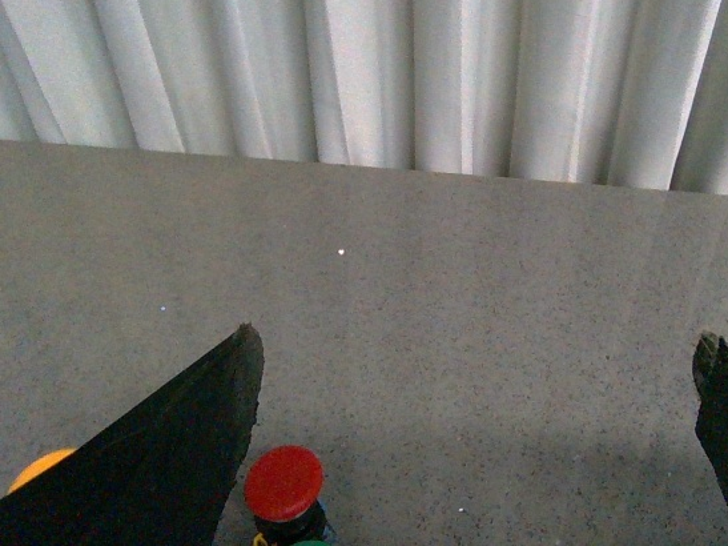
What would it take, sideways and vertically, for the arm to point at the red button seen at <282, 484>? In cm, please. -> left 8 cm, down 17 cm
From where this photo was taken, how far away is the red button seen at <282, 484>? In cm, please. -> 26 cm
